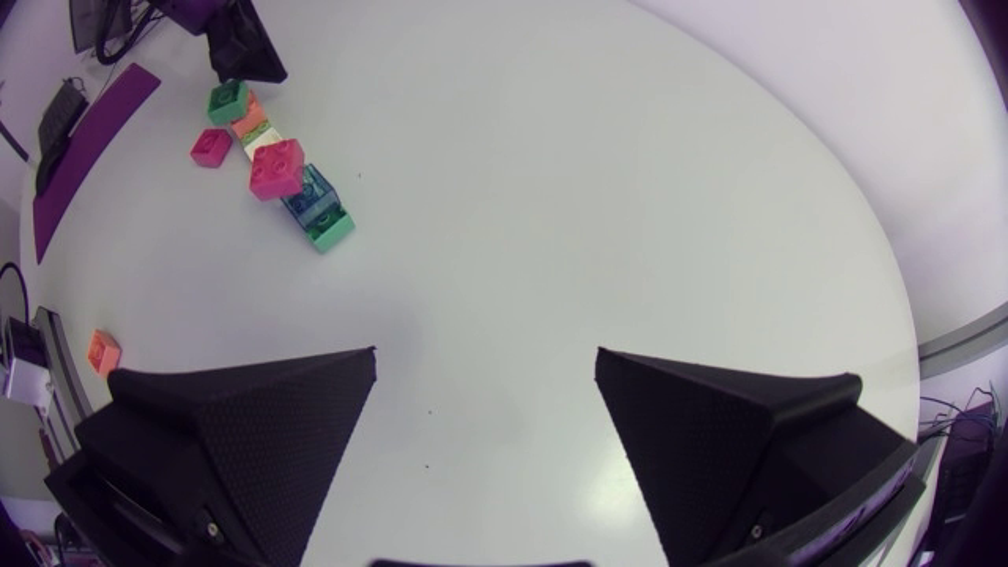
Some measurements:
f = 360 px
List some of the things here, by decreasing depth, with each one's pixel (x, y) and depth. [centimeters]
orange toy brick: [255, 115]; 24.2 cm
pink toy brick: [210, 150]; 24.0 cm
green toy brick: [334, 224]; 22.1 cm
green toy brick: [229, 101]; 20.9 cm
blue toy brick: [318, 196]; 20.5 cm
pink toy brick: [277, 169]; 18.3 cm

